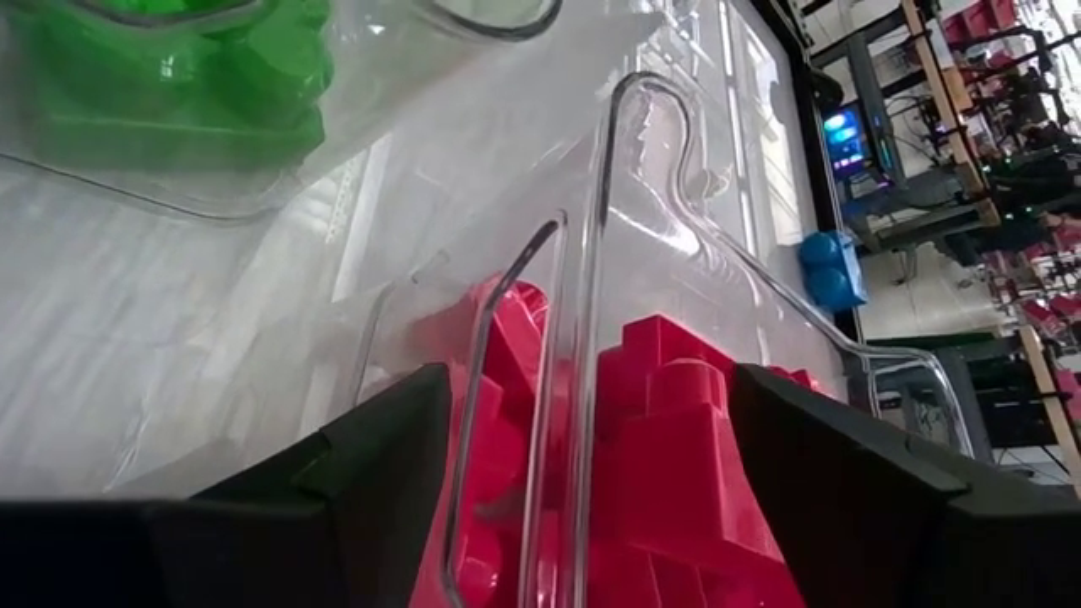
the small blue plastic toy brick at [831, 272] max extent (centimetres):
7
lens-to-small blue plastic toy brick at [831, 272] distance (centimetres):
47
